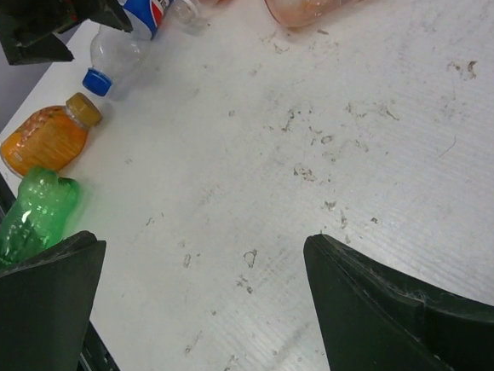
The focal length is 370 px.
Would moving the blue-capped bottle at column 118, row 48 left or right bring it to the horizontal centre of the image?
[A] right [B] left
A
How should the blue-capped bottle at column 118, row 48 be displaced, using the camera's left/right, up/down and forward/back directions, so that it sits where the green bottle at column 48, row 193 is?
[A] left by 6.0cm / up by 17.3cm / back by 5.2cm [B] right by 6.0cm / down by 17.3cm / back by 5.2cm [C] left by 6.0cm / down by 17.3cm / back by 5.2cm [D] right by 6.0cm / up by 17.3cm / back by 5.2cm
C
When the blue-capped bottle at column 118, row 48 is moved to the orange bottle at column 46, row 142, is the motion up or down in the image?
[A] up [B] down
B
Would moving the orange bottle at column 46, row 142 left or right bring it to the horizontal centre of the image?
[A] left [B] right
B
